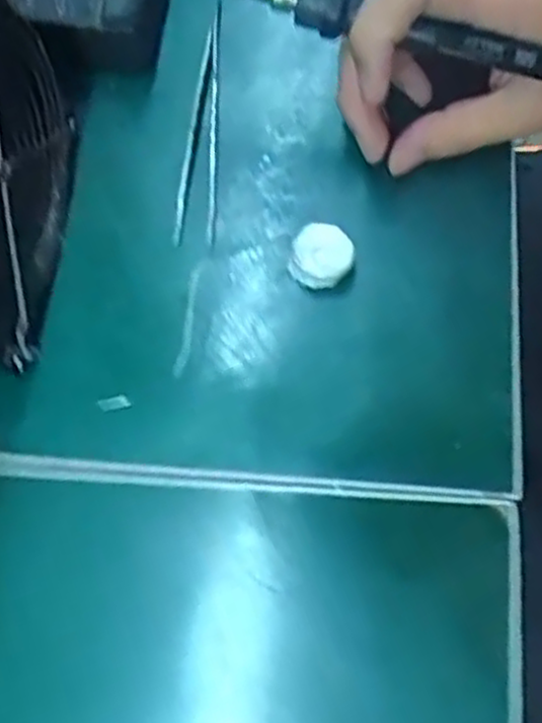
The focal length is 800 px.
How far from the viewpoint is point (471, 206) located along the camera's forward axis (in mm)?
331

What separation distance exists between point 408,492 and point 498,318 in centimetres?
8.0

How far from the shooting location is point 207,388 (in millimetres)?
321

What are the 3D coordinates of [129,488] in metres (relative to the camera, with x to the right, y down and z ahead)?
(-0.051, 0.046, 0.314)

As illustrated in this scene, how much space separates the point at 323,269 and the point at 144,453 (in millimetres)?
97

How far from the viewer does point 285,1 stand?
289 millimetres

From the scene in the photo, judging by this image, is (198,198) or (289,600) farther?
(198,198)

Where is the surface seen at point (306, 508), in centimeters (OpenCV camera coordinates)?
(1.4, 5.3, 30.6)

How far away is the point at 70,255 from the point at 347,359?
0.399 feet

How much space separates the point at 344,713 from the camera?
295mm

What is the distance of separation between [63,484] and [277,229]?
0.128 meters

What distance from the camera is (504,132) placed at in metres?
0.318

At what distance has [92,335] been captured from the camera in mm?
330

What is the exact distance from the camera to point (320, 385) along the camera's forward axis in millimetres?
322

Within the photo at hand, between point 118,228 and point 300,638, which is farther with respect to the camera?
point 118,228

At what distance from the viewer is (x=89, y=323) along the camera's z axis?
1.086 feet

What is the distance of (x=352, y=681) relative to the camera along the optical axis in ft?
0.972

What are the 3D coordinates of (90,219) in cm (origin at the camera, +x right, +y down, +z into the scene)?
(-7.5, -6.0, 33.9)

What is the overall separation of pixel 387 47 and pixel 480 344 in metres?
0.123

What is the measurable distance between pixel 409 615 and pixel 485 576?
3.0 cm
